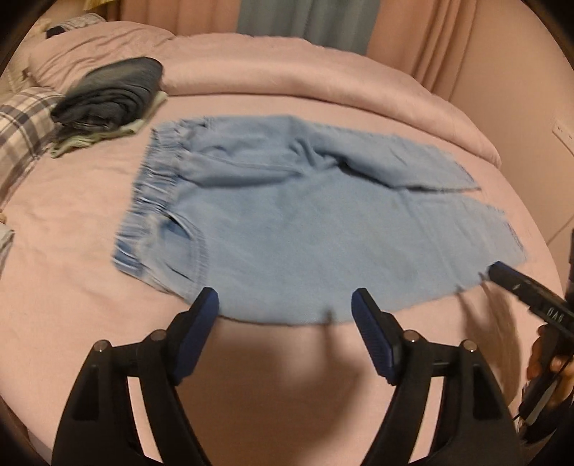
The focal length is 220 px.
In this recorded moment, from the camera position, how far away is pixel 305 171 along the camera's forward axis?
0.758 ft

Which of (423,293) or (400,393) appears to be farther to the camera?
(423,293)

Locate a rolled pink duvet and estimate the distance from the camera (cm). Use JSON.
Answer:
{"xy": [323, 82], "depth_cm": 40.8}

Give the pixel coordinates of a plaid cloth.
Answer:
(21, 121)

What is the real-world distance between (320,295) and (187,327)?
9.8 cm

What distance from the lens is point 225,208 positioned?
0.183 meters

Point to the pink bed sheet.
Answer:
[72,286]

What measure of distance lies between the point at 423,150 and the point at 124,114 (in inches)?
22.01

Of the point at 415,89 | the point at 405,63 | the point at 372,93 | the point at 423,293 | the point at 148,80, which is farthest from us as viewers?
the point at 405,63

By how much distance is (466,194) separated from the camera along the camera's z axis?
0.308 metres

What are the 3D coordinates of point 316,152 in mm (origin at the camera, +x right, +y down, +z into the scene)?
(33, -96, 246)

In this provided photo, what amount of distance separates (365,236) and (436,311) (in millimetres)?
98

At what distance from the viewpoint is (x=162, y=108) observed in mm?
332

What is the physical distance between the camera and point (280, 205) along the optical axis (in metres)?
0.199

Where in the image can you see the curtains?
[308,21]

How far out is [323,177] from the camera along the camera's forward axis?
236 mm

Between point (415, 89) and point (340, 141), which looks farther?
point (415, 89)

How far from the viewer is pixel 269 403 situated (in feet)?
0.326

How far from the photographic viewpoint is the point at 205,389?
0.098m

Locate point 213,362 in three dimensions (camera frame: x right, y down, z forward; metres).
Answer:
(-0.045, 0.077, 0.110)

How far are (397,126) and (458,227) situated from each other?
33.2 cm
